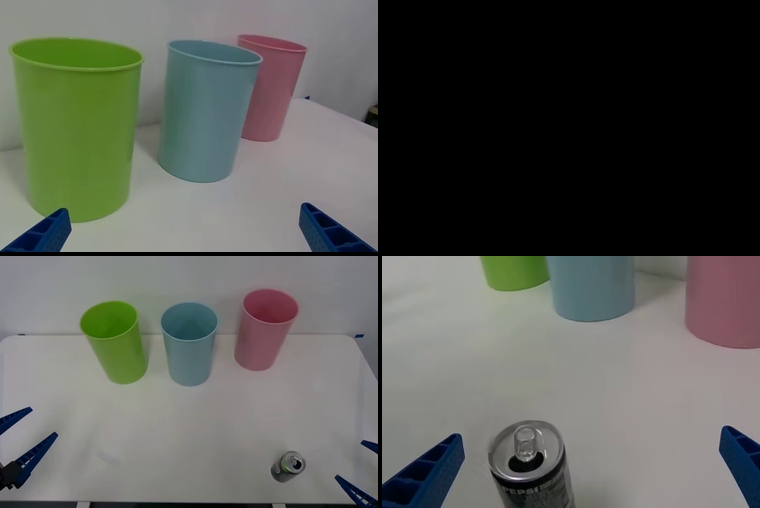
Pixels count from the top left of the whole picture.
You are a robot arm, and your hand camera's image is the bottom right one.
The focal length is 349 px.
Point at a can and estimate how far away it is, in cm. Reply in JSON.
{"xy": [534, 490], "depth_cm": 22.0}
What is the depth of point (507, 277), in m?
0.713
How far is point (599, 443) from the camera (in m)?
0.366
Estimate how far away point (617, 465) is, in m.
0.342
